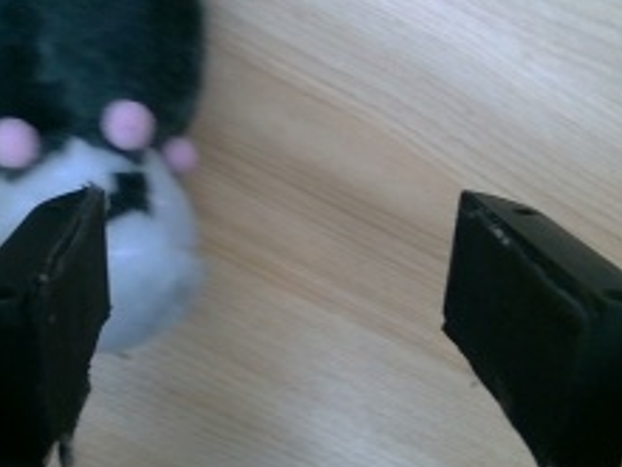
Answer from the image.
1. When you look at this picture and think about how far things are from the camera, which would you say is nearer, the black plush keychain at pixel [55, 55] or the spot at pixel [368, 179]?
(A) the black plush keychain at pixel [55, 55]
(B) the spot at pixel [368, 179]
(A)
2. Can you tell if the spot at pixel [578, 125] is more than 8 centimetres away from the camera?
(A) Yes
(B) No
(A)
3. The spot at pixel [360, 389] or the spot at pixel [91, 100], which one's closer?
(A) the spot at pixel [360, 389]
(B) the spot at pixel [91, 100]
(B)
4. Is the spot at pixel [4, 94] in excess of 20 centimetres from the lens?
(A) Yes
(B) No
(B)
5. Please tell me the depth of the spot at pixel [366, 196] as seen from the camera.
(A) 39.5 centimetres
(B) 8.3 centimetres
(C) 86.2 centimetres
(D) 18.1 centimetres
(D)
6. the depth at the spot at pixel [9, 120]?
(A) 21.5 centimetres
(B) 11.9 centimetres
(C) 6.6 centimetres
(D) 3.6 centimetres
(B)
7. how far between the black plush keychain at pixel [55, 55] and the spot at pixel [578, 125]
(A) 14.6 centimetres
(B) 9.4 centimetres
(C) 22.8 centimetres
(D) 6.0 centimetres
(A)
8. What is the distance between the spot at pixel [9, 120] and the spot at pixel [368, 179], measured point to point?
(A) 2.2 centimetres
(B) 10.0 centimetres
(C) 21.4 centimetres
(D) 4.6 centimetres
(B)
